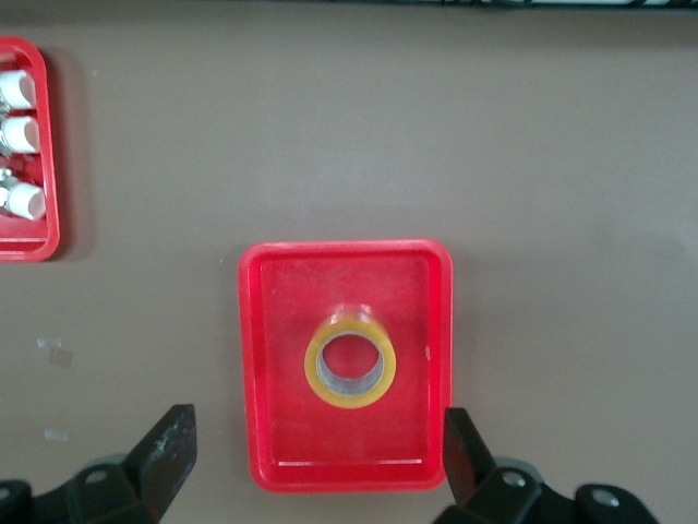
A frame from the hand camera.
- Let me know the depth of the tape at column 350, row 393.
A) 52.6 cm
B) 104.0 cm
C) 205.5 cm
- A
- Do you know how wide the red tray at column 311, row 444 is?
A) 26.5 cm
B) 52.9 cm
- A
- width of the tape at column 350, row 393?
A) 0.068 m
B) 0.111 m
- B
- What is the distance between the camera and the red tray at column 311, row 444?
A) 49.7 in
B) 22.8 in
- B
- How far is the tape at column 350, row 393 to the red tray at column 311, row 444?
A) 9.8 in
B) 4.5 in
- B
